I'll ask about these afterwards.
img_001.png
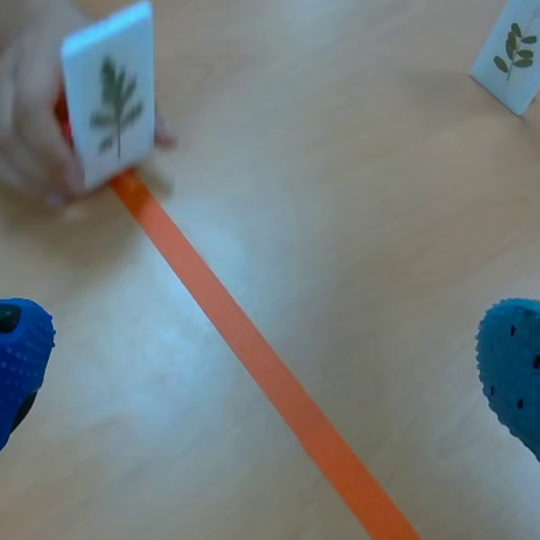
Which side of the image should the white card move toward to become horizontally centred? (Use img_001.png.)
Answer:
right
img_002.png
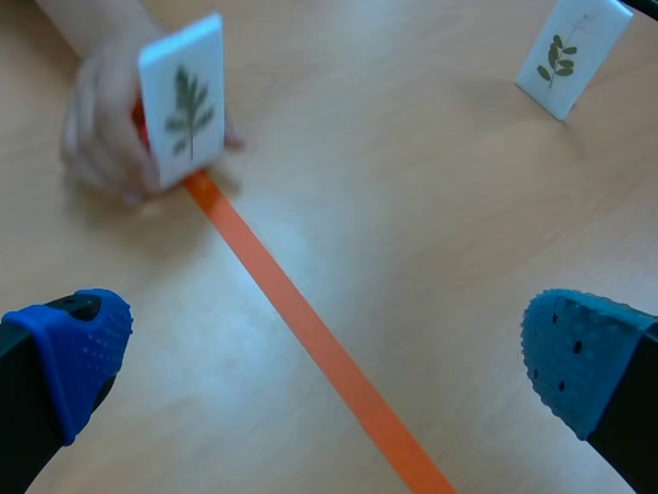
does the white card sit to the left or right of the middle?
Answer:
left
